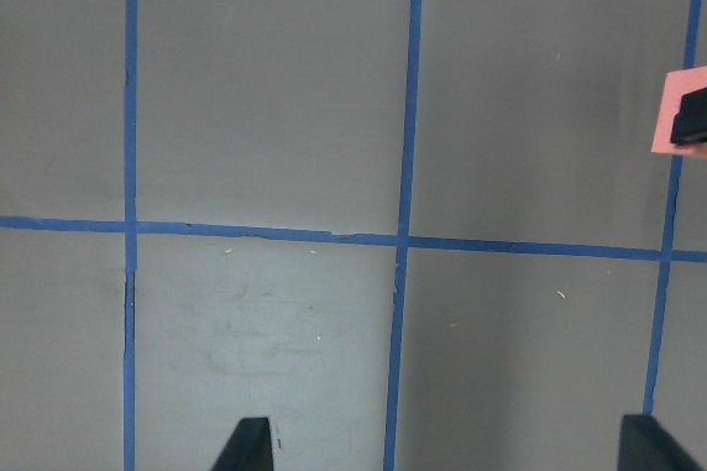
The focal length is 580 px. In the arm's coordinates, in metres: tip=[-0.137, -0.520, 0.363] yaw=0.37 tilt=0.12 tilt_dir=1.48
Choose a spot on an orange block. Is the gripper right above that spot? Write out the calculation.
Orange block: at (685, 80)
Spot straight below the gripper: (404, 288)
Offset right in the image ≈ 0.195 m
Offset up in the image ≈ 0.154 m
Image right, in the arm's axes = (cos(yaw), sin(yaw)) = (cos(0.37), sin(0.37)) = (0.932, 0.362)
Image up, in the arm's axes = (-sin(yaw), cos(yaw)) = (-0.362, 0.932)
Move = offset right · image right + offset up · image up = 0.195 · (0.932, 0.362) + 0.154 · (-0.362, 0.932) = (0.126, 0.214) m
Goal = tip + move = (-0.137, -0.520) + (0.126, 0.214) = (-0.011, -0.306) m
Distance to move = √(0.126² + 0.214²) = 0.248 m
Lined up (within 0.02 m)? 0.248 ≥ 0.02, so no
